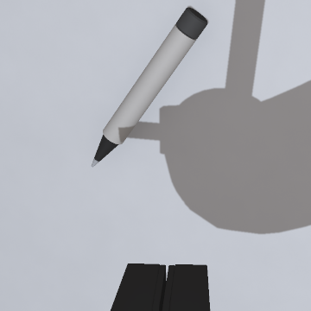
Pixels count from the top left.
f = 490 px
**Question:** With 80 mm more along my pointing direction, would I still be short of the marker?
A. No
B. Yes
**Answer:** B

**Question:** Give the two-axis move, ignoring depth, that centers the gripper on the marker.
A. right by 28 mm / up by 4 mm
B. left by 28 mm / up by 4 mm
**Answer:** B

